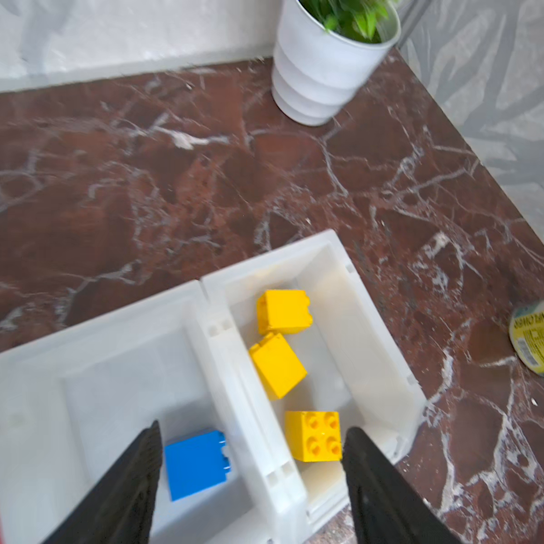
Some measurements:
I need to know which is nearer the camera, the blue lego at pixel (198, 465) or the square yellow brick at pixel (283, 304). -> blue lego
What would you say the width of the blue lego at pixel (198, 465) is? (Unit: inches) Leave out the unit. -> 1.5
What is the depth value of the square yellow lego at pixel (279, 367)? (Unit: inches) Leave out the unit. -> 9.8
